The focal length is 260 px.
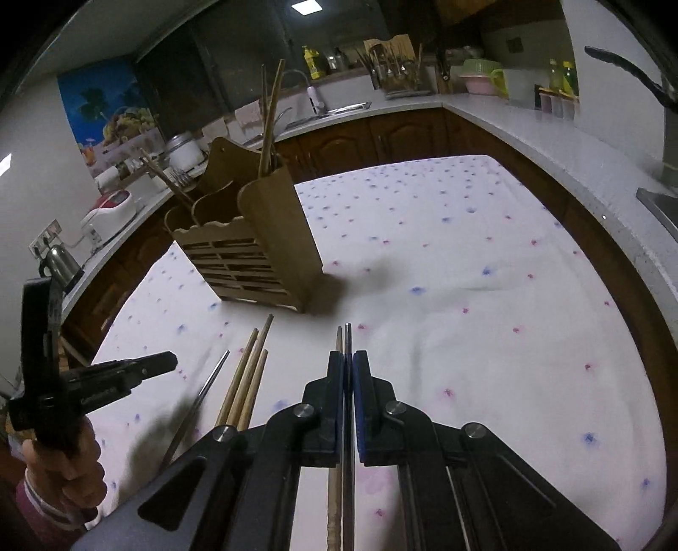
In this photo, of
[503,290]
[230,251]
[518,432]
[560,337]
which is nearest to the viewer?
[518,432]

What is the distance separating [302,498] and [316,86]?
1.822m

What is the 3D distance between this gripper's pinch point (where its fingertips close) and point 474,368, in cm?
10.5

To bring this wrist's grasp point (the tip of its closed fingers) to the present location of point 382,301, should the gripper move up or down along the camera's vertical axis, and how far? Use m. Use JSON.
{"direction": "up", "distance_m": 0.026}

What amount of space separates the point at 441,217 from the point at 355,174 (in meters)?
0.258

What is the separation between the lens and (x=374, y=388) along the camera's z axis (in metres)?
0.083

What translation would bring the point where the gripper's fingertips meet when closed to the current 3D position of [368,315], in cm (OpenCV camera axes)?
(2.1, -1.4, 10.6)

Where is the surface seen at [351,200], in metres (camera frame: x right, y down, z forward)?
(0.011, -0.149, 0.413)

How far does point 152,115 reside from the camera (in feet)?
4.667

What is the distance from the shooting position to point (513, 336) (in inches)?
6.84

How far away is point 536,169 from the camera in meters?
0.331

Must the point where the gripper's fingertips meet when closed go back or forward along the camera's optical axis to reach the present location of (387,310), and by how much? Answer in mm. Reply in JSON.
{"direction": "forward", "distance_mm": 103}

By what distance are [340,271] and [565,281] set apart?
9.53 inches

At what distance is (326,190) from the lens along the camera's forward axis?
0.475m

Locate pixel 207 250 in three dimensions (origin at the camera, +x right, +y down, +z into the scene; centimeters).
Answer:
(-14.3, -4.2, 24.5)

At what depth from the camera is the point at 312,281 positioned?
276 millimetres

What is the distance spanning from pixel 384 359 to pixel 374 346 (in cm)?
1.6

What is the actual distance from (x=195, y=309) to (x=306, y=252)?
194mm

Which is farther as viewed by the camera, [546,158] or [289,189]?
[546,158]

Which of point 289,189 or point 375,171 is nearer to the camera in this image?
point 289,189

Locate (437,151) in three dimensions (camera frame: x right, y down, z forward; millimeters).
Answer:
(442, -662, 1054)

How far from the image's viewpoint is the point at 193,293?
354 mm

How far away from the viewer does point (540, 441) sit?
0.371 feet

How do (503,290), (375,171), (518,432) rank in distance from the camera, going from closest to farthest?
(518,432)
(503,290)
(375,171)

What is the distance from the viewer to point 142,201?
1.146m

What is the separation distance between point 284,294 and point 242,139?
6.105ft
